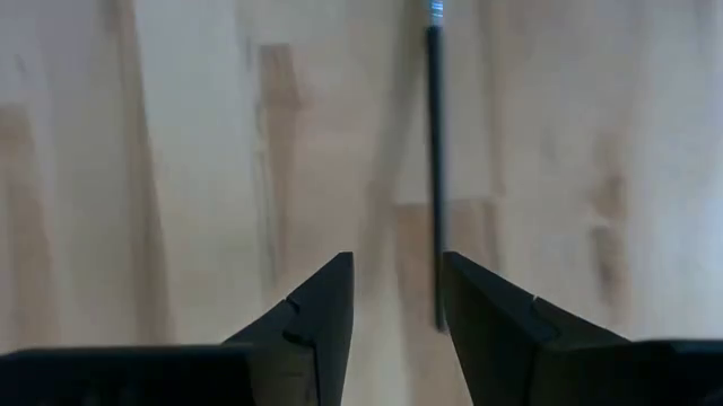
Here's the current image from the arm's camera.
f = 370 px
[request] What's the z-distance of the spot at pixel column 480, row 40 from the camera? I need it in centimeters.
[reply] roughly 13.4 cm
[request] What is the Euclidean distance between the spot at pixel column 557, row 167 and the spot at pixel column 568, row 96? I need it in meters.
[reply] roughly 0.027 m
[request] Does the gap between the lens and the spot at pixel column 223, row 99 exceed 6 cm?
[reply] yes
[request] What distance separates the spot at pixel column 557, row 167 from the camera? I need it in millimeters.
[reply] roughly 137 mm
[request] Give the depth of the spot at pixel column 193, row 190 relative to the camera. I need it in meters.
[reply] roughly 0.135 m
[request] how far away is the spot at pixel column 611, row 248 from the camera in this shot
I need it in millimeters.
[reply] roughly 140 mm
